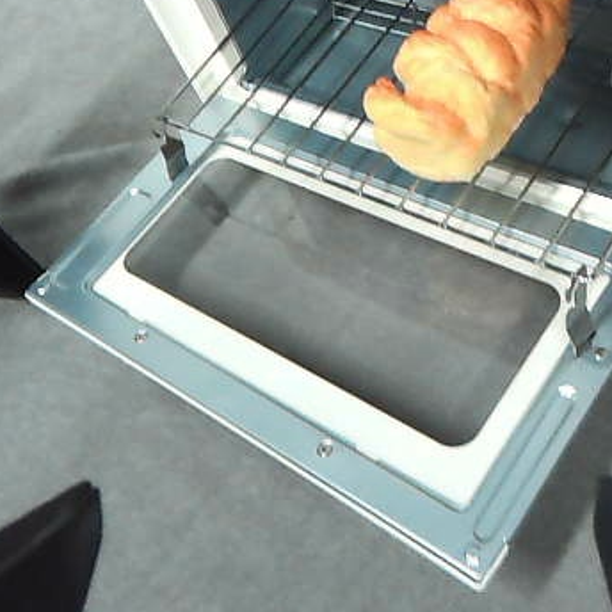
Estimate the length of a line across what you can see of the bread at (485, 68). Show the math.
True span ≈ 5.7 cm
Endpoints: (427, 23), (532, 105)
Span in pixels = √((532 - 427)² + (105 - 23)²) = 133 px
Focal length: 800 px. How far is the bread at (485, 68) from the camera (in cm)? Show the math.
Distance = focal length × true span / span in pixels = 800 × 5.7 / 133 = 34.3 cm
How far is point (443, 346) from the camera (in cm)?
39.6
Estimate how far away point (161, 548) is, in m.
0.380
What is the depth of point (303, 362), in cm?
41.5
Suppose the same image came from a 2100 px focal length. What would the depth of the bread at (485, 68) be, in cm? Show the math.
Distance = focal length × true span / span in pixels = 2100 × 5.7 / 133 = 90.0 cm
